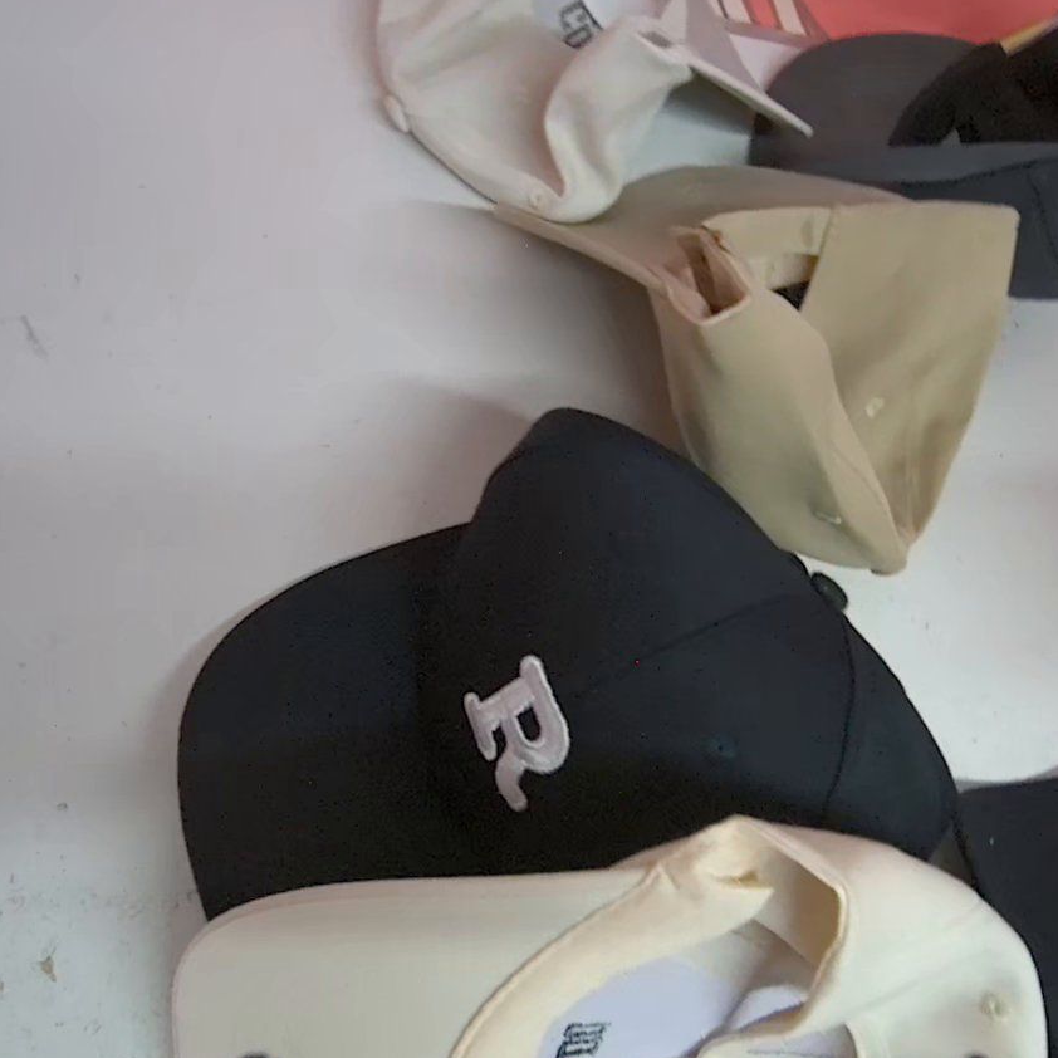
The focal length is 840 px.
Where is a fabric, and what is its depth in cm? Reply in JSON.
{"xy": [578, 675], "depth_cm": 23.2}
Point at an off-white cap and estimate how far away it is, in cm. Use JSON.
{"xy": [544, 30], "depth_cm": 41.6}
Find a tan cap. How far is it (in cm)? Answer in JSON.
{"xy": [821, 392], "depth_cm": 28.7}
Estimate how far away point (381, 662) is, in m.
0.286
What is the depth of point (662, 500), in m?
0.246
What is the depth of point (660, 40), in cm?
34.2
